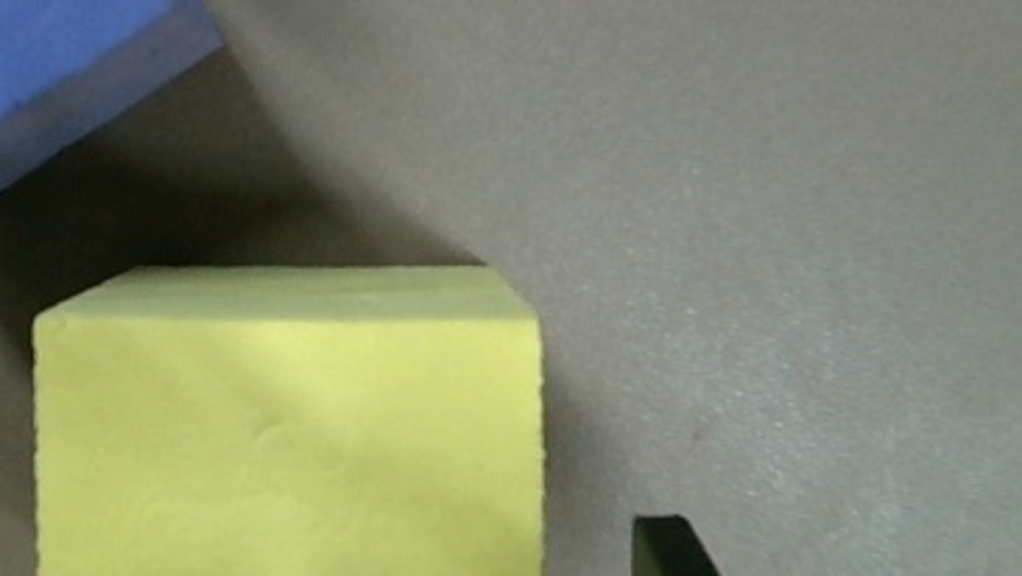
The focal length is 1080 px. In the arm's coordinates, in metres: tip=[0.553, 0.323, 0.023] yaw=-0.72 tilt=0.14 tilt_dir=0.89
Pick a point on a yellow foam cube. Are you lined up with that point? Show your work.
Yellow foam cube: at (291, 527)
Where the gripper would land: (315, 532)
Offset right in the picture: about 0.000 m
Offset up in the picture: about 0.014 m
Picture right, in the arm's axes = (cos(yaw), sin(yaw)) = (cos(-0.72), sin(-0.72)) = (0.752, -0.659)
Picture up, in the arm's axes = (-sin(yaw), cos(yaw)) = (0.659, 0.752)
Move = offset right * picture right + offset up * picture up = 0.000 * (0.752, -0.659) + 0.014 * (0.659, 0.752) = (0.009, 0.011) m
Target = tip + move = (0.553, 0.323) + (0.009, 0.011) = (0.562, 0.334) m
Length of the move = sqrt(0.009^2 + 0.011^2) = 0.014 m
Lined up (within 0.02 m)? 0.014 < 0.02, so yes
